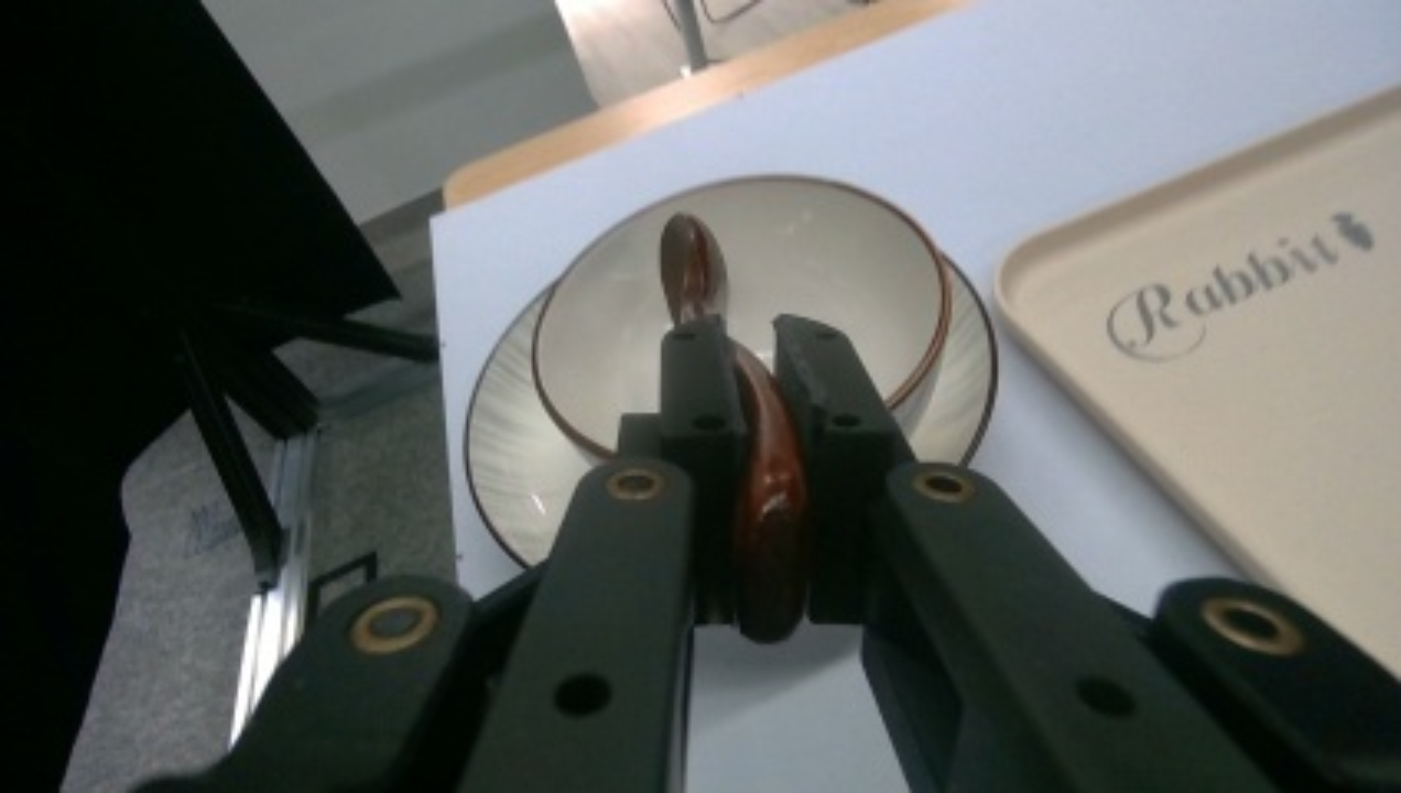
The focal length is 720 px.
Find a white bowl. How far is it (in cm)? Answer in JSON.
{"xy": [834, 259], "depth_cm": 22.9}
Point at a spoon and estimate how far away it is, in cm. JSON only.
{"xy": [771, 503], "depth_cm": 8.4}
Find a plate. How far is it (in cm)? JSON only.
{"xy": [527, 464], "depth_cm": 24.7}
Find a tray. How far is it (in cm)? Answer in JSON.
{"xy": [1204, 302], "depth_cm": 24.7}
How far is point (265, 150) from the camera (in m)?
1.098
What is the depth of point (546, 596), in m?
0.061
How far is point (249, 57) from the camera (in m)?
1.420
